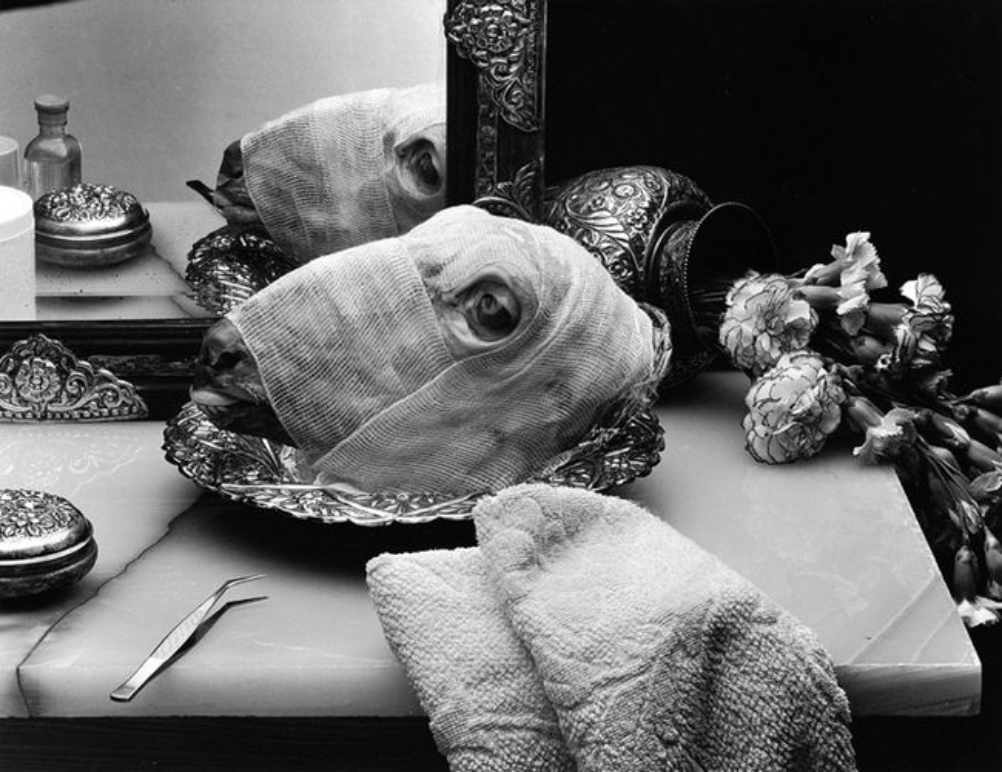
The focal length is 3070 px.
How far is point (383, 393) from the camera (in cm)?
147.5
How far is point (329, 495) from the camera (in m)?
1.467
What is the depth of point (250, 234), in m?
1.600
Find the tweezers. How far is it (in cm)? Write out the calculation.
Location: (176, 640)
Endpoints: (114, 700), (262, 573)
Span in the image = √((262 − 114)² + (700 − 573)²) = 195 px
Real span ≈ 8.9 cm
Depth = focal length × real span ÷ span in the image = 3070 × 8.9 ÷ 195 = 140.1 cm
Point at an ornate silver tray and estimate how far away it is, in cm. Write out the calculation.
Location: (326, 503)
Endpoints: (187, 475), (663, 447)
Span in the image = √((663 − 187)² + (475 − 447)²) = 477 px
Real span ≈ 23.4 cm
Depth = focal length × real span ÷ span in the image = 3070 × 23.4 ÷ 477 = 150.6 cm
